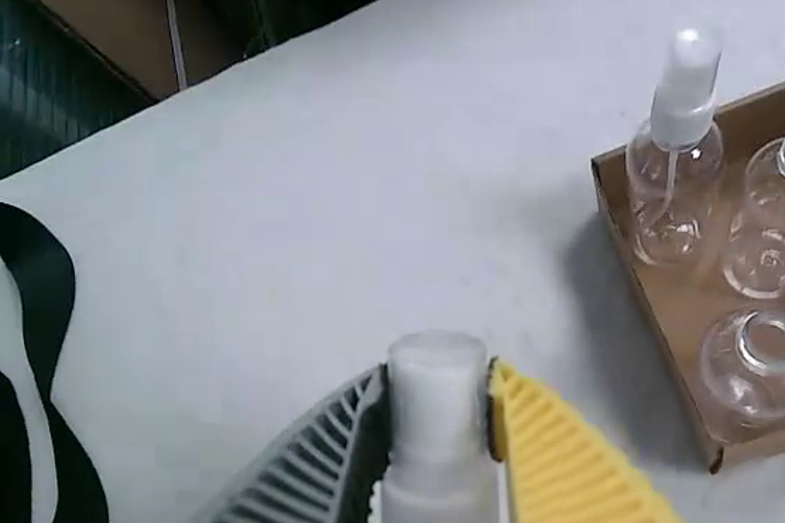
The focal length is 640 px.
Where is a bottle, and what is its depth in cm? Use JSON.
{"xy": [675, 151], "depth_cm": 25.8}
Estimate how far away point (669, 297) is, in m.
0.341
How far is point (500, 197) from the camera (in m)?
0.387
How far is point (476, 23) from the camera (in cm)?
44.3
